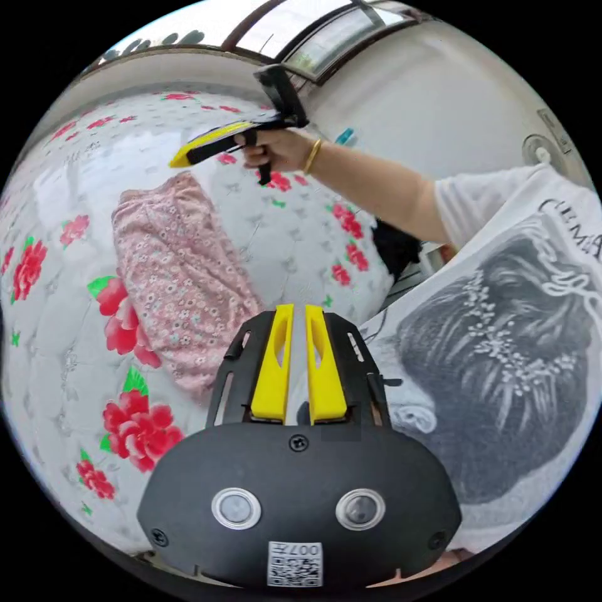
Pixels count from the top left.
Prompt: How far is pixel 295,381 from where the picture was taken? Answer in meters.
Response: 0.285

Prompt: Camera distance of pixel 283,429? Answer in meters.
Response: 0.049

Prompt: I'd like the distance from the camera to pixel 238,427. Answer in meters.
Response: 0.049

